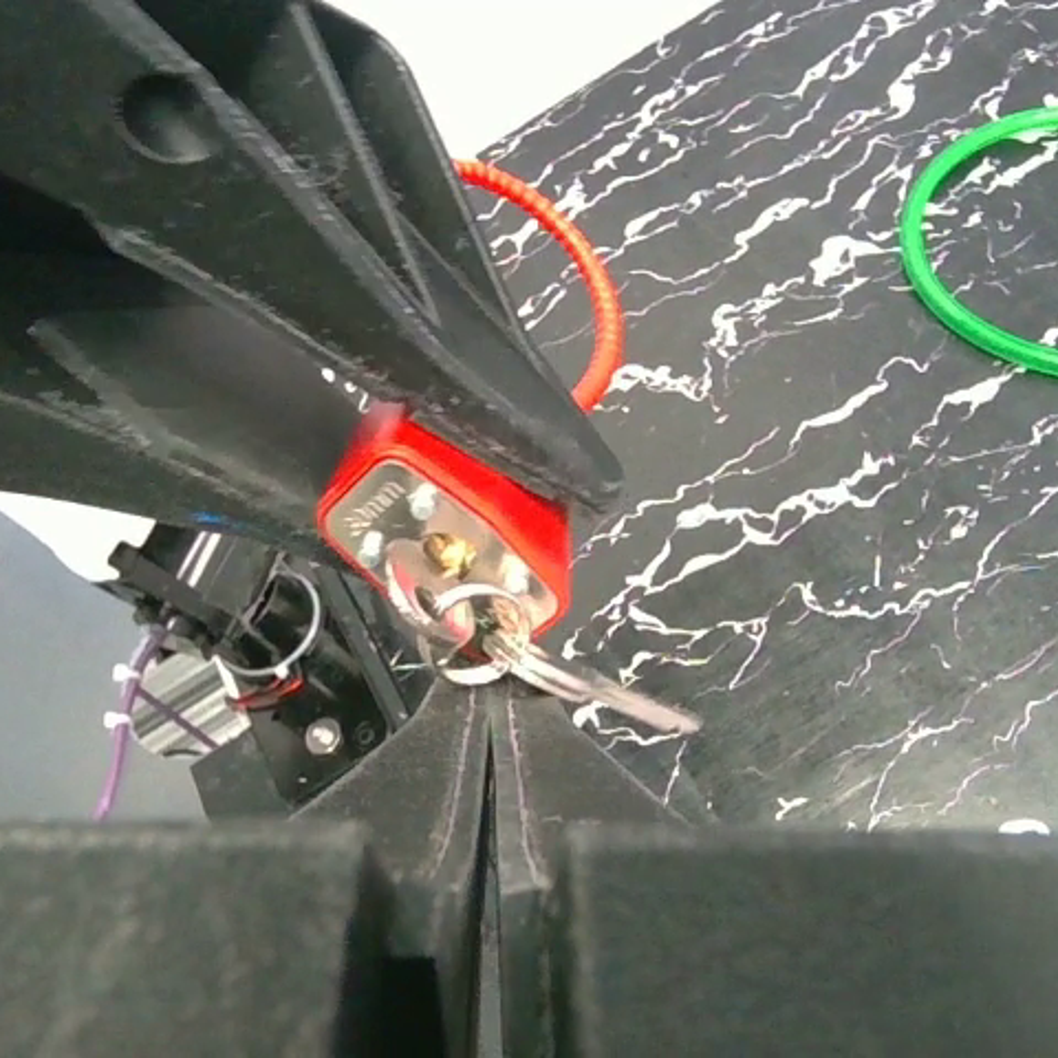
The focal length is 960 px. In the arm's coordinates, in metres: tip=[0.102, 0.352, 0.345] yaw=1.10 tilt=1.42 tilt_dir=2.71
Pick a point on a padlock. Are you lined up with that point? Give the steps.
Padlock: pixel (435, 523)
Spot straight below the gripper: (491, 661)
Error right in the image ~ 0.004 m
Error up in the image ~ 0.003 m
Image right, in the arm's axes = (cos(yaw), sin(yaw)) = (cos(1.10), sin(1.10)) = (0.454, 0.891)
Image up, in the arm's axes = (-sin(yaw), cos(yaw)) = (-0.891, 0.454)
Move = error right * image right + error up * image up = 0.004 * (0.454, 0.891) + 0.003 * (-0.891, 0.454) = (-0.001, 0.005) m
New position = tip + move = (0.102, 0.352) + (-0.001, 0.005) = (0.101, 0.357) m
Distance to move = sqrt((-0.001)**2 + 0.005**2) = 0.005 m
Lined up (within 0.02 m)? 0.005 < 0.02, so yes
